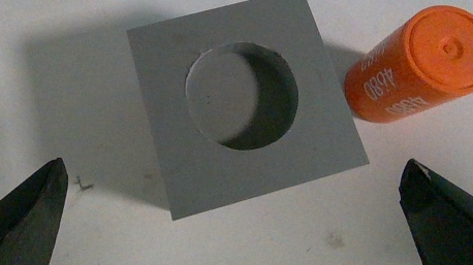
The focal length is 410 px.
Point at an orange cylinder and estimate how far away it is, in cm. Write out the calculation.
Location: (439, 58)
Opposite edges: (404, 25), (434, 105)
Size in the image = √((434 − 404)² + (105 − 25)²) = 85 px
True size ≈ 4.3 cm
Depth = focal length × true size / size in the image = 410 × 4.3 / 85 = 20.7 cm
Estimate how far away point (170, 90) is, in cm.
18.7
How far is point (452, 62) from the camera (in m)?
0.192
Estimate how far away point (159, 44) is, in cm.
19.4
